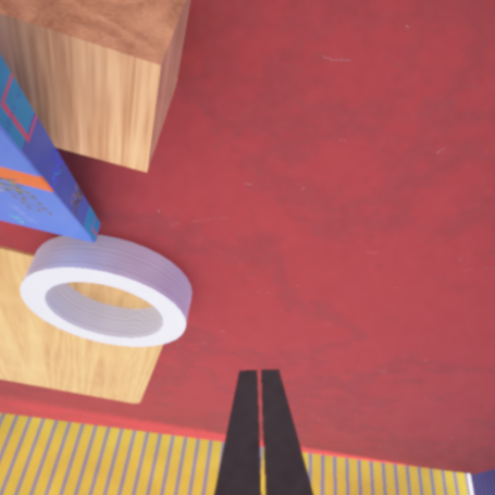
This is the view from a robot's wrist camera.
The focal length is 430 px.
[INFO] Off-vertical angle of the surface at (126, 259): 0°
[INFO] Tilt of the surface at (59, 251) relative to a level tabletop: 90°
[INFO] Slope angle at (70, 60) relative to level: 0°
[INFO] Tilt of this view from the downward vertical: 54°
